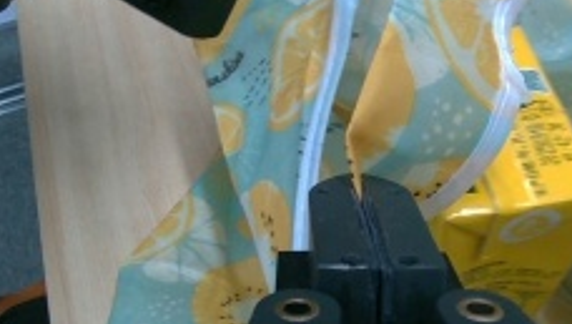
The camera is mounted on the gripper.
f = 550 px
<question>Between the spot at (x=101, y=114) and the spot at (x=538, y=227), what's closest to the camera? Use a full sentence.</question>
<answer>Between the spot at (x=101, y=114) and the spot at (x=538, y=227), the one closer to the camera is the spot at (x=538, y=227).</answer>
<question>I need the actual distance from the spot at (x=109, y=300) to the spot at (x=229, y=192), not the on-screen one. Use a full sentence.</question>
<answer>The distance separating the spot at (x=109, y=300) and the spot at (x=229, y=192) is roughly 6.9 cm.</answer>
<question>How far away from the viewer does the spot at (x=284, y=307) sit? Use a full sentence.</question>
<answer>The camera's distance to the spot at (x=284, y=307) comes out to 7.3 cm.</answer>
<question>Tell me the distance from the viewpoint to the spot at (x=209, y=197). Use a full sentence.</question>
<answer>From the viewpoint of this photo, the spot at (x=209, y=197) is 24.0 cm away.</answer>
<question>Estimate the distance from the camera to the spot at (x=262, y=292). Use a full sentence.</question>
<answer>From where the picture was taken, the spot at (x=262, y=292) is about 21.7 cm away.</answer>
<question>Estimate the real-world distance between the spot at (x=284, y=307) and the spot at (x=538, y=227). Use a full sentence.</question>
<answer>A string stretched from the spot at (x=284, y=307) to the spot at (x=538, y=227) would measure 8.2 cm.</answer>
